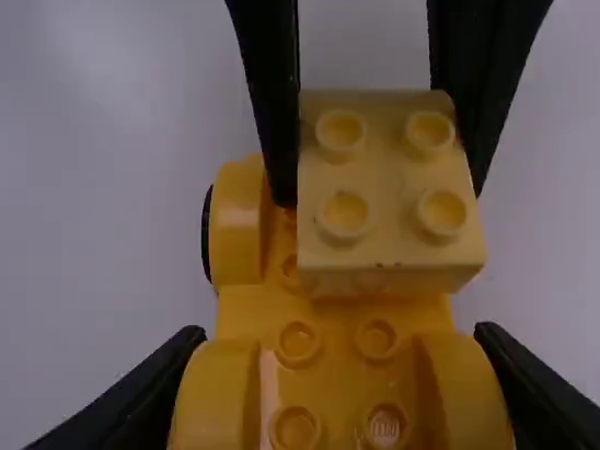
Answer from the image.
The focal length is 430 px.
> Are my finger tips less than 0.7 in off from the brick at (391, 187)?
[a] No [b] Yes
a
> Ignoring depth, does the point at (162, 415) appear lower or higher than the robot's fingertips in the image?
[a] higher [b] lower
b
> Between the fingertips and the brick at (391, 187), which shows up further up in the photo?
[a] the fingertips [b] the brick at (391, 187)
b
